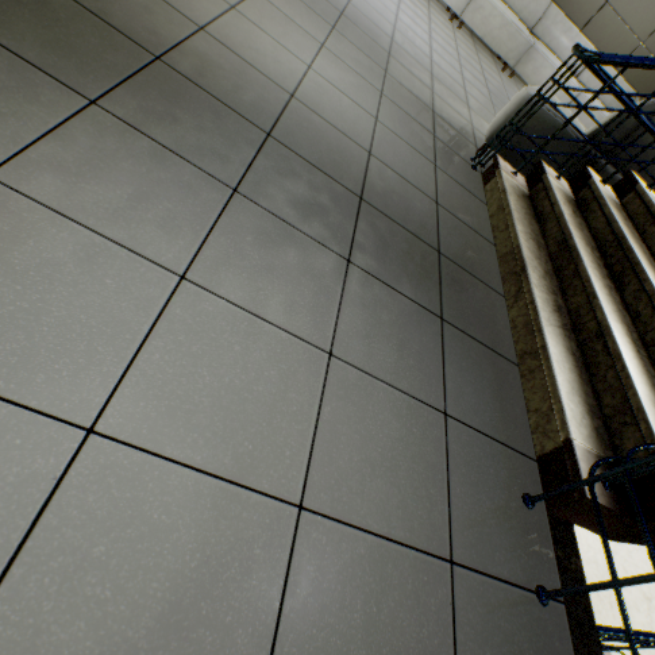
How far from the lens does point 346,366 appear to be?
1415mm

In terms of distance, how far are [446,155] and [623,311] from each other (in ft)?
5.42

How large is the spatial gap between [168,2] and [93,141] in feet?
3.99

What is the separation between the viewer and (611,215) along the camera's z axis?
8.93 ft

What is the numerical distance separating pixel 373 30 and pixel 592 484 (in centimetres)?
416

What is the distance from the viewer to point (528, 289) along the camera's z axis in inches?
86.4

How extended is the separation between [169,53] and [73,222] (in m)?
1.12

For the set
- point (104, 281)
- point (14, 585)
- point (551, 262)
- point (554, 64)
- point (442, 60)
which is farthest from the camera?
point (554, 64)

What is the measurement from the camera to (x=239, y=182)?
1648 millimetres

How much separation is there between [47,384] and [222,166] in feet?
3.37

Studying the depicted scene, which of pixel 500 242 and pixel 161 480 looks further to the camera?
pixel 500 242

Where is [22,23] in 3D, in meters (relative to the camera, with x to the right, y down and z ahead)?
(-0.99, -0.99, 1.49)

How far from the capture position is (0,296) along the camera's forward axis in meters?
0.98

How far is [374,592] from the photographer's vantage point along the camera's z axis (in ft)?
3.41

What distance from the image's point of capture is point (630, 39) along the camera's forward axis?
288 inches

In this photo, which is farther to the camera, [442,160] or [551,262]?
[442,160]

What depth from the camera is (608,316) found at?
6.80 ft

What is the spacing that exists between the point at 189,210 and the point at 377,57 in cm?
293

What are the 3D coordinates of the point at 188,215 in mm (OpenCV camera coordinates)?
(-437, -355, 1413)

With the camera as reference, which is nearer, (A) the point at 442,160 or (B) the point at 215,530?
(B) the point at 215,530

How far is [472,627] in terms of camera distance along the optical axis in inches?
44.3

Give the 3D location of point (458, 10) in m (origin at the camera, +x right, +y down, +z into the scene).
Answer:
(2.09, -5.01, 6.80)

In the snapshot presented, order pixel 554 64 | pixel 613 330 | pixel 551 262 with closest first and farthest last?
pixel 613 330 → pixel 551 262 → pixel 554 64
